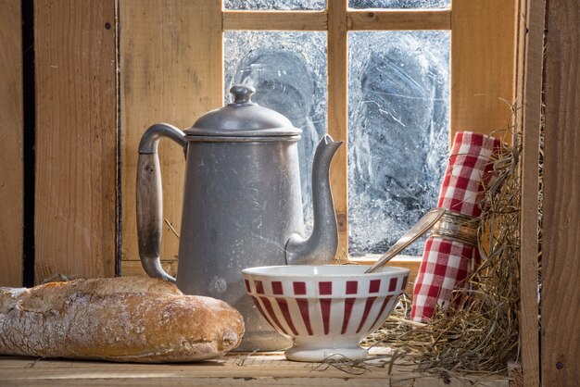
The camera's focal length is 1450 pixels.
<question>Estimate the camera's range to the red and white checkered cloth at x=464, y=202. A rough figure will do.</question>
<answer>About 1.4 m from the camera.</answer>
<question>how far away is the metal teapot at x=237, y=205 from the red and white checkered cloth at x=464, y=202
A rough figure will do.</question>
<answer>approx 0.2 m</answer>
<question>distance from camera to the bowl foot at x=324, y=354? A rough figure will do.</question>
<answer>The camera is 1.3 m from the bowl foot at x=324, y=354.</answer>
